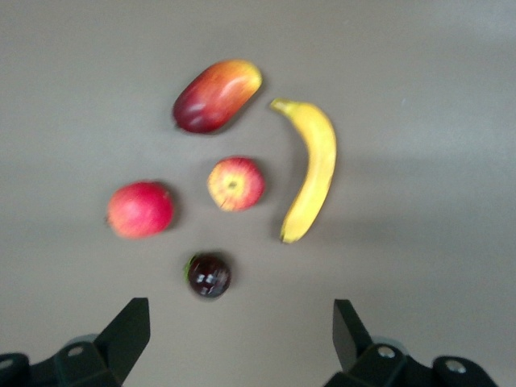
Prompt: To swap the places of the banana and the plain dark red fruit seen at (208, 274), which way in the image must the banana move, right or left?
(a) right
(b) left
Response: (b) left

Prompt: If this photo were flipped horizontally, left to right, would the plain dark red fruit seen at (208, 274) be on the left or right side of the banana?
(a) right
(b) left
Response: (a) right

